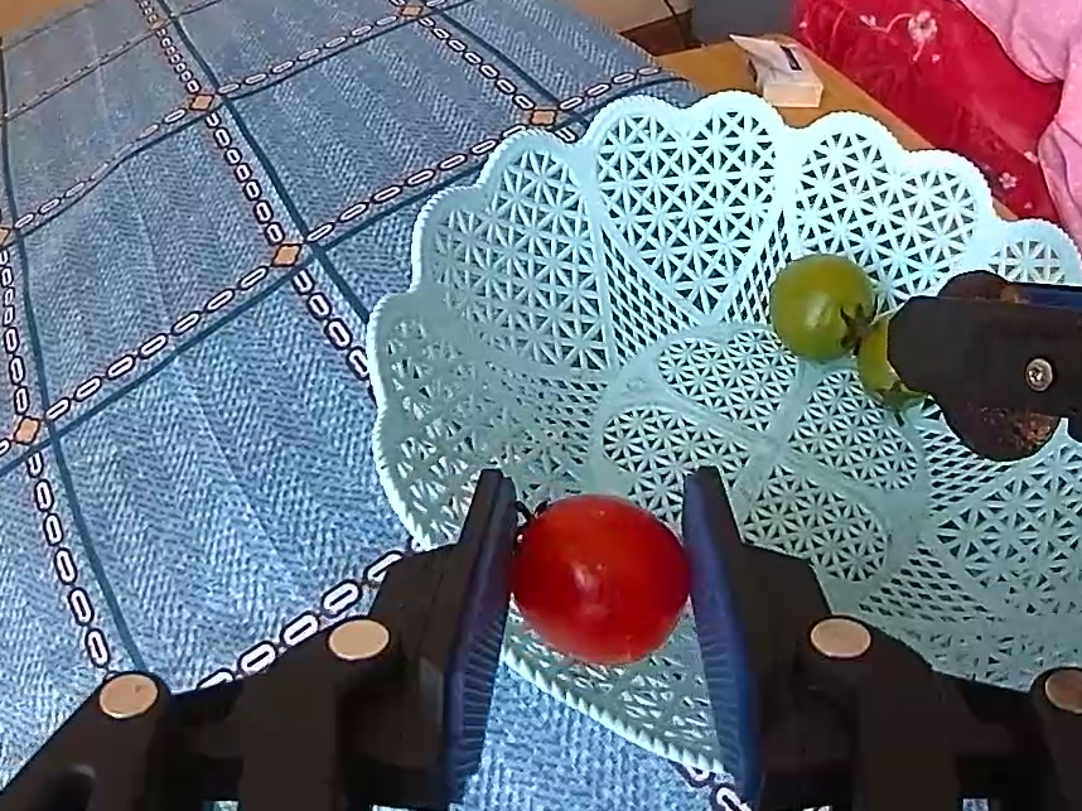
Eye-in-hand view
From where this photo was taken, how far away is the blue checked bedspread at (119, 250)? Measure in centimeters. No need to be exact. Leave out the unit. 29
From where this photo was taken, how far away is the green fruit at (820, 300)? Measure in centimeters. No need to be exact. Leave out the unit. 24
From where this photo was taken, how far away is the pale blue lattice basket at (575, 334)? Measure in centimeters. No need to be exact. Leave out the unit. 24
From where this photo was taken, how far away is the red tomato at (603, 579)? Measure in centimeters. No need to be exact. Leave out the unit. 11
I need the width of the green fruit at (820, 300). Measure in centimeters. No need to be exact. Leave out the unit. 3
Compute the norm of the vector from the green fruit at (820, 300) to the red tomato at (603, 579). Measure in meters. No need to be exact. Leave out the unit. 0.15
